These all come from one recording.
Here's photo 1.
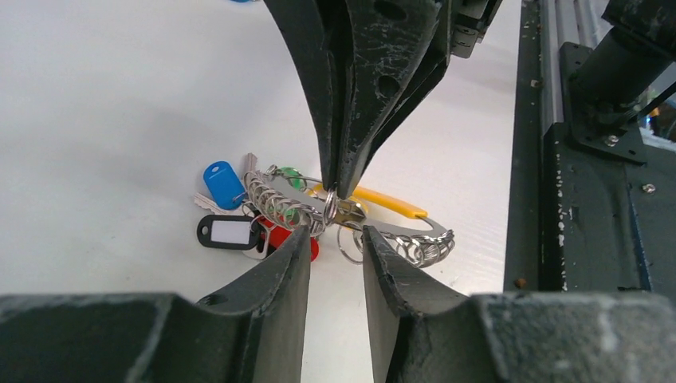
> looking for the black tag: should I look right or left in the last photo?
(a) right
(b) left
b
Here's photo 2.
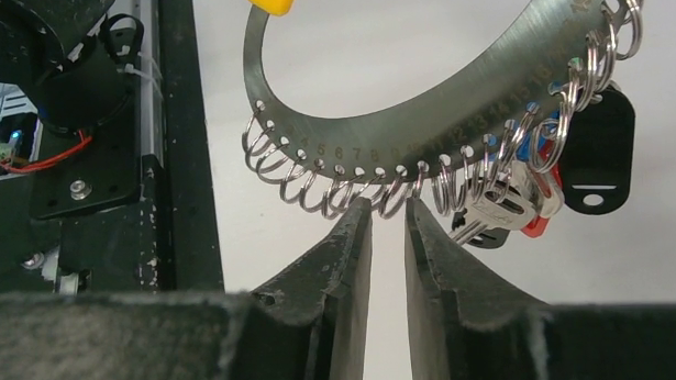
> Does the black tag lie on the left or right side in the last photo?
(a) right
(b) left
a
